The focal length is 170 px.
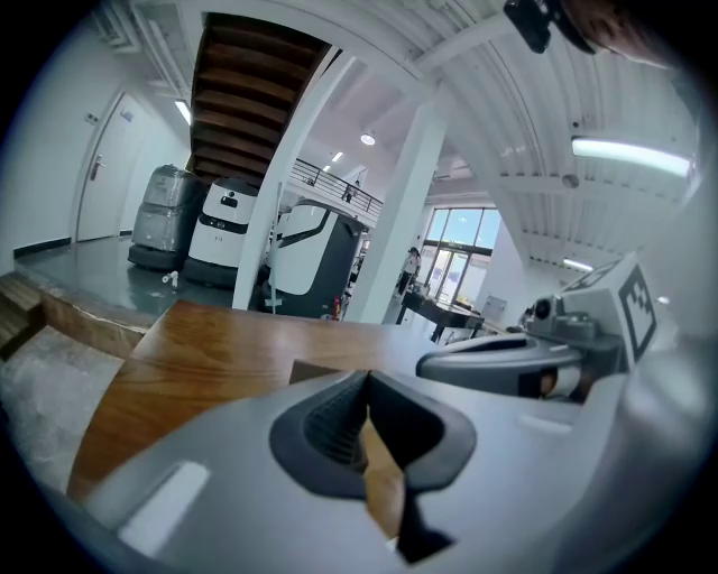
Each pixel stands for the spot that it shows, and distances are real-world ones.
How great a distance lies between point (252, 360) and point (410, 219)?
3.886ft

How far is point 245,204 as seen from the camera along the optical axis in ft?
4.216

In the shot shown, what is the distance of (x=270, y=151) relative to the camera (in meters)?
1.625

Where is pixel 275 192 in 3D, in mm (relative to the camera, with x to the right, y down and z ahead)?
(-516, -568, 878)

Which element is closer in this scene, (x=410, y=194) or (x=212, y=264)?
(x=410, y=194)

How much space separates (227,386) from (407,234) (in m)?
1.212

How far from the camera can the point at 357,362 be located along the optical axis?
16.63 inches

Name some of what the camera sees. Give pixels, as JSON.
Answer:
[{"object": "strip lamp", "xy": [628, 156]}]

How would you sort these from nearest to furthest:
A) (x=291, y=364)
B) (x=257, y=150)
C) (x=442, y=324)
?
(x=291, y=364) → (x=442, y=324) → (x=257, y=150)

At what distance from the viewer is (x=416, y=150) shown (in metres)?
1.029

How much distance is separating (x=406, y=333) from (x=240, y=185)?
1.801 m

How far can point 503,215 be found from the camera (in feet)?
7.575

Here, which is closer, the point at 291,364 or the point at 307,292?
the point at 291,364

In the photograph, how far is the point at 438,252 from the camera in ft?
22.852

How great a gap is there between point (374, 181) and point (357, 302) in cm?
669.7

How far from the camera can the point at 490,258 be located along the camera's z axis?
16.129ft

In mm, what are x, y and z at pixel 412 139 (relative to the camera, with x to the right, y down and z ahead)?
(416, -1203, 1094)

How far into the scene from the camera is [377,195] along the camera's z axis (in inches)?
260.16
